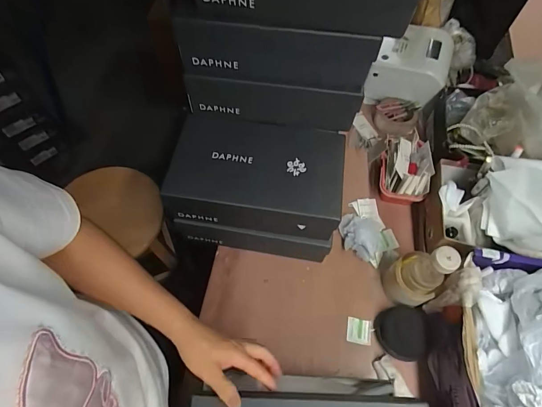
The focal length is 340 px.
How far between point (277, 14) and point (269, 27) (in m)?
0.021

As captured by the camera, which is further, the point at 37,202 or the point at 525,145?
the point at 525,145

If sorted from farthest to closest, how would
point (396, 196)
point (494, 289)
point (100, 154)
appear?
point (100, 154) > point (396, 196) > point (494, 289)

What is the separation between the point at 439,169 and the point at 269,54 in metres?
0.437

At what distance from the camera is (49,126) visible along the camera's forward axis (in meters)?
1.259

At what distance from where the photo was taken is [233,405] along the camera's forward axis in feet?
1.367

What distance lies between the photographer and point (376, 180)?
2.639ft

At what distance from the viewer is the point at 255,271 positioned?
0.699 meters

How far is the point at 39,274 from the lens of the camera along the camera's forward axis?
286 mm

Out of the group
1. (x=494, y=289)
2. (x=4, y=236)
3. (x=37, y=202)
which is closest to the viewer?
(x=4, y=236)

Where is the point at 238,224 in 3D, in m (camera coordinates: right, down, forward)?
(-0.061, 0.040, 0.637)

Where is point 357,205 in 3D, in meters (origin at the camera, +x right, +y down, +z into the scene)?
(0.199, 0.004, 0.784)

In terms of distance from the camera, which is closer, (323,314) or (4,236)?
(4,236)

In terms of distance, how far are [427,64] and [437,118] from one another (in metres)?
0.134

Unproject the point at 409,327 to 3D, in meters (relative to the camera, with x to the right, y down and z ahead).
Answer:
(0.254, 0.228, 0.629)

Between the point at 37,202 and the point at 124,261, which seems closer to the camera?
the point at 37,202

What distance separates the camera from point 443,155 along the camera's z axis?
0.739 m

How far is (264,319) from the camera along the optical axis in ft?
2.199

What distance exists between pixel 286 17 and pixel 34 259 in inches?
16.04

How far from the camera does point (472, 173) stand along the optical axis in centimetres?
70.4

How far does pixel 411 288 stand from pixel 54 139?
1.311m

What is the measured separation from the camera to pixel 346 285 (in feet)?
2.229

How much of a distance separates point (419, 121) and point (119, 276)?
0.759 metres
